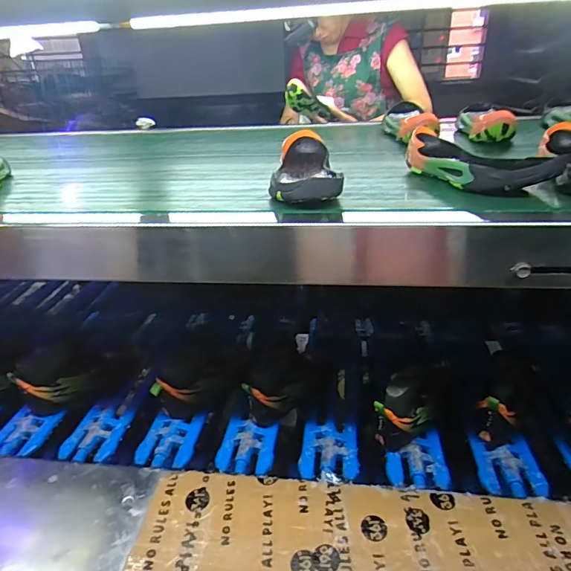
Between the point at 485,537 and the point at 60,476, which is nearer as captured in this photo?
the point at 485,537

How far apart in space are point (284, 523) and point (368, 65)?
131.8 cm

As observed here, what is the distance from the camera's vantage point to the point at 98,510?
60.4cm

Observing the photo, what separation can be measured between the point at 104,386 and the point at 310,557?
0.541 metres

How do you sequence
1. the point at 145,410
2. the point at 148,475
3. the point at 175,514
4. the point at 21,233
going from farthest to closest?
the point at 21,233 → the point at 145,410 → the point at 148,475 → the point at 175,514

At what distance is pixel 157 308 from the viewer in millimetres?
1300

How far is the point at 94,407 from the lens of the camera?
2.741 feet

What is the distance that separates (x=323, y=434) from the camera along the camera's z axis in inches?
29.16

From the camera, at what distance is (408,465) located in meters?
0.689

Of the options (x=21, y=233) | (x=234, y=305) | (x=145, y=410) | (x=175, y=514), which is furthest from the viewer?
(x=234, y=305)

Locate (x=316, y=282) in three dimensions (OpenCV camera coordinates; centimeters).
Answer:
(7.4, -0.8, 101.5)

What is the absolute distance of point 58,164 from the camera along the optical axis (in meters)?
0.870

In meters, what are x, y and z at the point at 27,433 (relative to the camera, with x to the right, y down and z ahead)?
(-0.471, 0.271, 0.775)

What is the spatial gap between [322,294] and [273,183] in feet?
1.864

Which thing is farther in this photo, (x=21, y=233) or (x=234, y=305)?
(x=234, y=305)

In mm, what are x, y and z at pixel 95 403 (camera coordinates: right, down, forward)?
(-378, 234, 845)

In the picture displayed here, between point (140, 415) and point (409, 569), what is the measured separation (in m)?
0.524

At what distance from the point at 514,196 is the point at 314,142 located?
0.314 m

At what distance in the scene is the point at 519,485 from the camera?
0.645 meters

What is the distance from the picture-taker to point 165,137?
3.428 feet

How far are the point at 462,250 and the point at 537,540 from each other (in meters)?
0.578

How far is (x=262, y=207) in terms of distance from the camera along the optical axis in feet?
1.801

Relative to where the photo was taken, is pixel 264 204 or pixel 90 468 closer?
pixel 264 204
